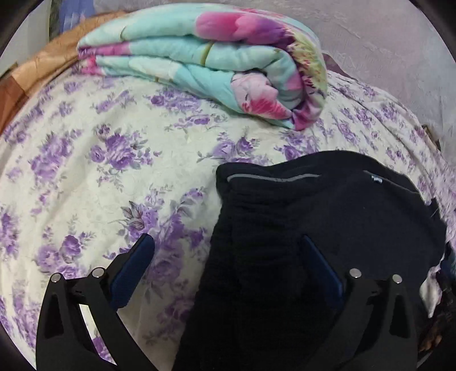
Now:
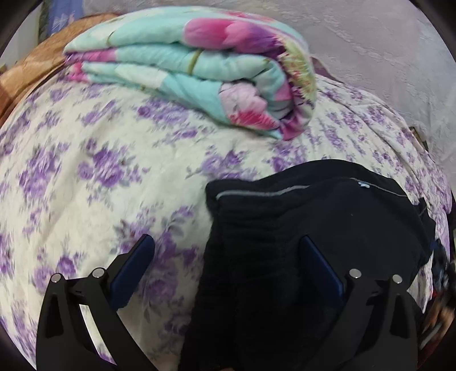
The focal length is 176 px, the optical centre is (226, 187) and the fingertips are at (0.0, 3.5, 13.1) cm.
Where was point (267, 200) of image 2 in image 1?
[278, 186]
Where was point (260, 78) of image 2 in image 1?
[271, 68]
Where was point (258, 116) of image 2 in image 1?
[270, 104]
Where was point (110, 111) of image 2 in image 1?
[123, 99]
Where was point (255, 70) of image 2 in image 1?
[266, 60]
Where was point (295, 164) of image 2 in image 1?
[307, 153]
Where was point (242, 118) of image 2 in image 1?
[254, 106]
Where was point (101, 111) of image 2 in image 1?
[115, 100]
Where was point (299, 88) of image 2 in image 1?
[310, 77]
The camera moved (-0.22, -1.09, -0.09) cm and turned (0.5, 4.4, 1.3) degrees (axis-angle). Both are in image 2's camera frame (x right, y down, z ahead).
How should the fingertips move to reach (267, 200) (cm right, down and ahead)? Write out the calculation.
In image 1: (278, 186)
Lens distortion: too large to triangulate
Depth by eye: about 11.7 cm
Right of the camera = (x - centre x) * depth / focal length = (267 - 226) * 11.7 / 176 = 2.7 cm
Down from the camera = (y - centre y) * depth / focal length = (200 - 187) * 11.7 / 176 = 0.9 cm
Offset = (right, down, depth) - fingertips = (2.7, 0.9, 11.7) - (0.0, 3.5, 13.1) = (2.7, -2.6, -1.4) cm
Between the fingers? no
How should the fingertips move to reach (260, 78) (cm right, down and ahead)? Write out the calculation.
In image 1: (271, 68)
Lens distortion: too large to triangulate
Depth by eye: about 14.3 cm
Right of the camera: about 3.2 cm
Down from the camera: about -10.4 cm
Offset = (right, down, depth) - fingertips = (3.2, -10.4, 14.3) - (0.0, 3.5, 13.1) = (3.2, -13.9, 1.2) cm
Between the fingers? no
